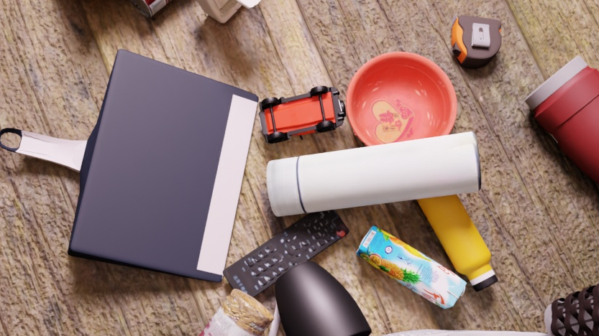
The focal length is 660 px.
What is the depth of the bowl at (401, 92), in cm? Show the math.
Edges: (345, 99), (457, 99)
Physical span across the view ~ 13.2 cm
Span in the image = 457 - 345 = 112 px
Distance from the camera = focal length * physical span / span in the image = 660 * 13.2 / 112 = 77.8 cm
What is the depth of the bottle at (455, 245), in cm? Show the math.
Edges: (436, 197), (486, 287)
Physical span across the view ~ 12.0 cm
Span in the image = sqrt((486 - 436)**2 + (287 - 197)**2) = 103 px
Distance from the camera = focal length * physical span / span in the image = 660 * 12.0 / 103 = 76.9 cm
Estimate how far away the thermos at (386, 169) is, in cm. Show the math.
Edges: (267, 190), (479, 161)
Physical span across the view ~ 23.7 cm
Span in the image = sqrt((479 - 267)**2 + (190 - 161)**2) = 214 px
Distance from the camera = focal length * physical span / span in the image = 660 * 23.7 / 214 = 73.1 cm
